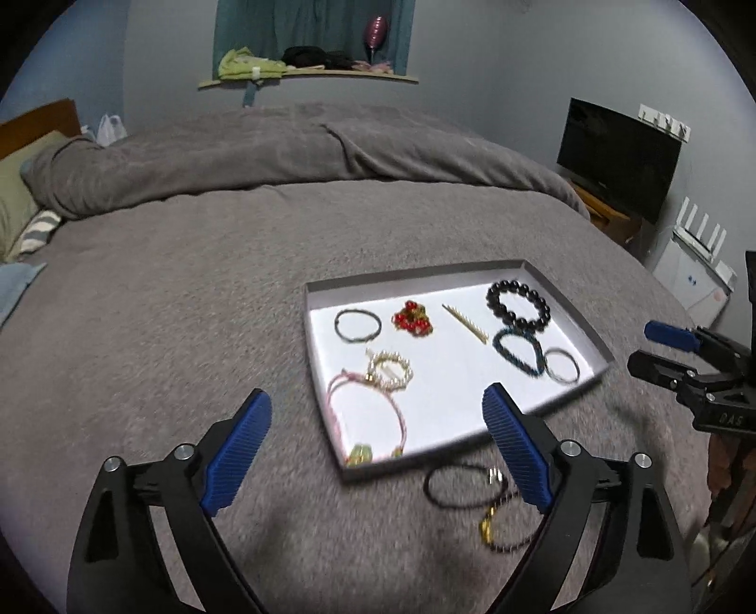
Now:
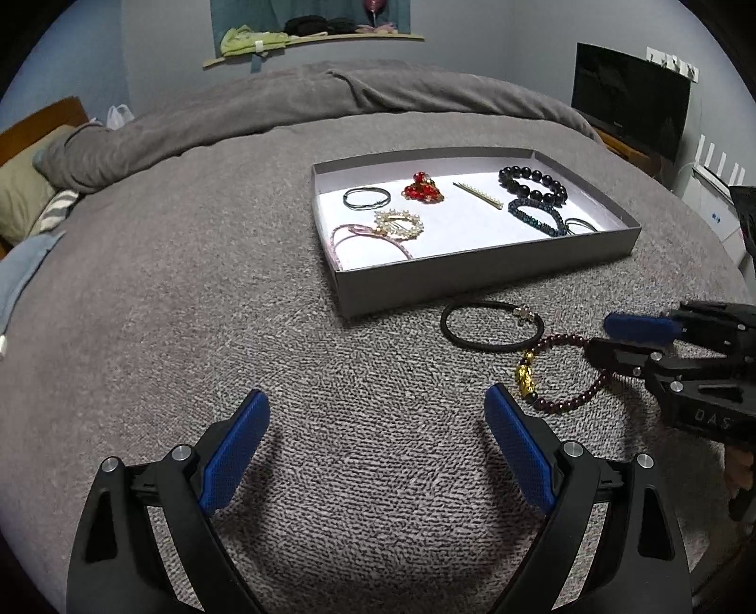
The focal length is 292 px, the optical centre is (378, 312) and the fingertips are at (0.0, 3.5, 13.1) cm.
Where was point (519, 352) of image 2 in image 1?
[484, 506]
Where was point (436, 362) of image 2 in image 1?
[419, 520]
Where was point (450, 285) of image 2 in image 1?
[434, 454]
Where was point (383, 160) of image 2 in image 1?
[375, 280]
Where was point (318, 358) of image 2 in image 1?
[324, 513]
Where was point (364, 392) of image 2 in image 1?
[363, 544]
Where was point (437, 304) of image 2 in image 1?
[422, 465]
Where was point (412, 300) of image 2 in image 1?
[401, 466]
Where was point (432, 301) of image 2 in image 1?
[418, 463]
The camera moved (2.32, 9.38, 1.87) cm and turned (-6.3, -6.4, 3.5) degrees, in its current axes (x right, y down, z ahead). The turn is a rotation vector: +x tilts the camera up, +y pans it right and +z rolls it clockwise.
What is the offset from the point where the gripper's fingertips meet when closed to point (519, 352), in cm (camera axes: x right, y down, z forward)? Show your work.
In image 1: (484, 506)
Lens distortion: too large to triangulate
Depth by eye ≈ 15.1 cm
Right of the camera ≈ 8.0 cm
Down from the camera ≈ 2.3 cm
From the fingertips = (right, down, depth) - fingertips = (8.0, 2.3, 15.1) - (0.0, 3.5, 13.1) = (8.0, -1.2, 2.0) cm
Between the fingers? no
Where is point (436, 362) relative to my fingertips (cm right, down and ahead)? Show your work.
In image 1: (419, 520)
Lens distortion: too large to triangulate
Depth by eye ≈ 15.1 cm
Right of the camera ≈ 3.1 cm
Down from the camera ≈ 2.7 cm
From the fingertips = (right, down, depth) - fingertips = (3.1, 2.7, 15.1) - (0.0, 3.5, 13.1) = (3.1, -0.8, 2.0) cm
Between the fingers? no
